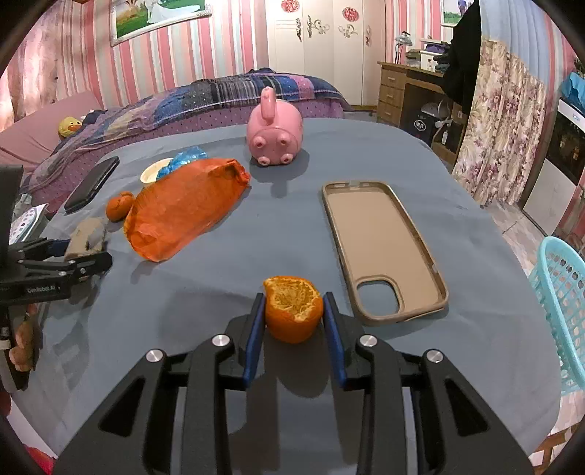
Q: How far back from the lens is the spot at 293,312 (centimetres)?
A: roughly 10.2 centimetres
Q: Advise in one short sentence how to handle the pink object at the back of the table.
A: Grip it gently around its body and keep it upright, as it may be breakable.
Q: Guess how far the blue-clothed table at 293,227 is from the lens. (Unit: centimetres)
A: roughly 19.5 centimetres
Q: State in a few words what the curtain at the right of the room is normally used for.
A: Covering a window
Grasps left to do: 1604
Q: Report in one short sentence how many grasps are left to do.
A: There are 1604 grasps left to do.
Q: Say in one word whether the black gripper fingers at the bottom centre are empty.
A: No
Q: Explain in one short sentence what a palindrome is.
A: A palindrome is a word or phrase that reads the same forwards and backwards.
